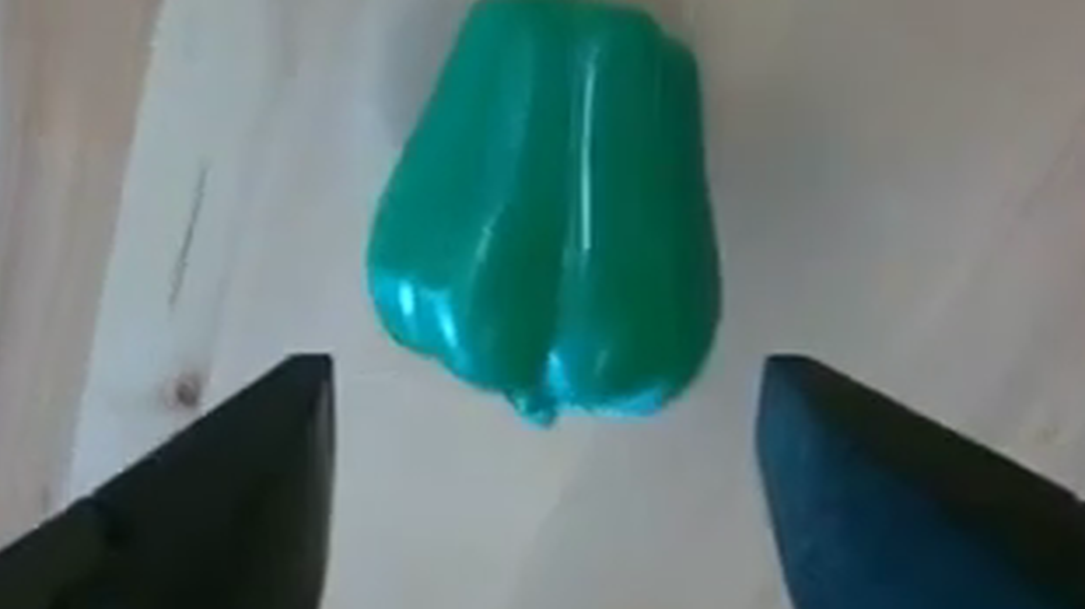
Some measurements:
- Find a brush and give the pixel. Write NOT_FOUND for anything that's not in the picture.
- NOT_FOUND
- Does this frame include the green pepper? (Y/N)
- Y
